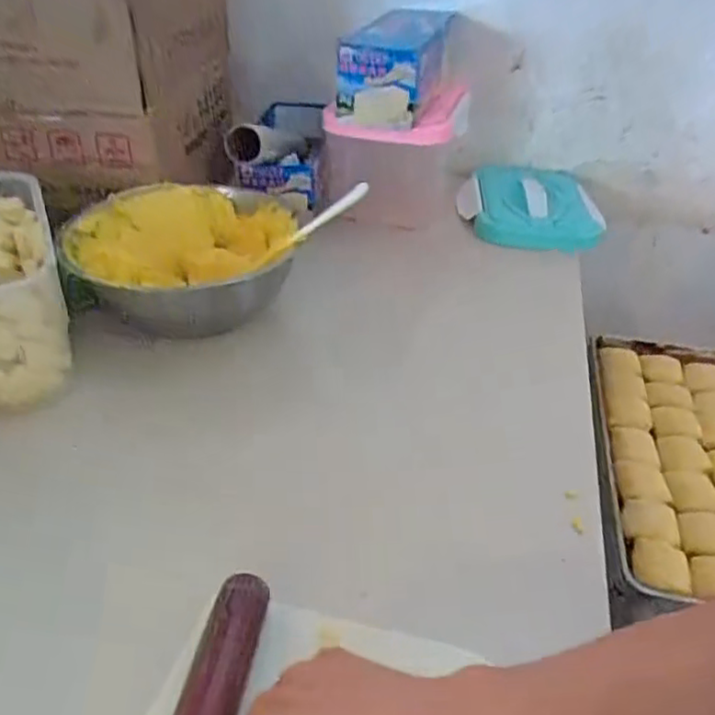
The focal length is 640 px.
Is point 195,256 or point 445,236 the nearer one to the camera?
point 195,256

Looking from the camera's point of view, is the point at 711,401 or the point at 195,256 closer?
the point at 195,256

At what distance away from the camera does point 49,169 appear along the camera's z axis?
0.646 meters

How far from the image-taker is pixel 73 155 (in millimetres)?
633

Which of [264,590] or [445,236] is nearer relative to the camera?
[264,590]

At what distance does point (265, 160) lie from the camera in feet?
2.351

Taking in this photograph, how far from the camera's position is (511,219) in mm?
792

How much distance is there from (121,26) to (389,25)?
386 mm

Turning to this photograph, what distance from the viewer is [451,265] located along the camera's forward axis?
801 millimetres

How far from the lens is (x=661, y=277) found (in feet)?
3.197

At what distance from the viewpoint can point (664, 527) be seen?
1.970 ft

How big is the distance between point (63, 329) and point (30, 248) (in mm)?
95

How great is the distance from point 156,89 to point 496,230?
40.4cm

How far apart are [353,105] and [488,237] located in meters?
0.225

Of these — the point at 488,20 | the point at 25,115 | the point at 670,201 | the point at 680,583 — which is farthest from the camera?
the point at 670,201

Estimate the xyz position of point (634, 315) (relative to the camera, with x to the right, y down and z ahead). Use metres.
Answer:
(0.429, -0.065, 0.992)

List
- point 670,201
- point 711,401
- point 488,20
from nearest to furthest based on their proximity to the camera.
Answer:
point 711,401 < point 488,20 < point 670,201

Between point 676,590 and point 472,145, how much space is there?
0.638 m

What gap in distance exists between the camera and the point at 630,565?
1.853 feet

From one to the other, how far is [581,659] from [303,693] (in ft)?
0.393

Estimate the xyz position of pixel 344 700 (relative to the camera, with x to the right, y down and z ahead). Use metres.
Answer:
(-0.005, 0.141, 0.262)

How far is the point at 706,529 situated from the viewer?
0.602 m

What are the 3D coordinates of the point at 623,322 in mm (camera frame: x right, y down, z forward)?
(417, -55, 1003)
